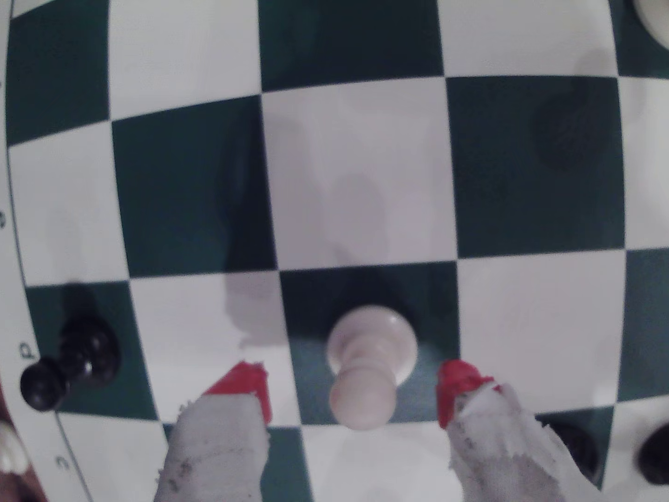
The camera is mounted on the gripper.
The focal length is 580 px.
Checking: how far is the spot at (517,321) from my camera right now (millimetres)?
Approximately 118mm
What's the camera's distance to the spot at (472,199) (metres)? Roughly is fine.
Approximately 0.11m
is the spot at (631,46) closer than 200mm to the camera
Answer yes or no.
Yes
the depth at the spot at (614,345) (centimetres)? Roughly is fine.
Approximately 12cm
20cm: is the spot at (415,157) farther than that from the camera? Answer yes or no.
No
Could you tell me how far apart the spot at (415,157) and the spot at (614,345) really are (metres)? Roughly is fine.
Approximately 0.06m
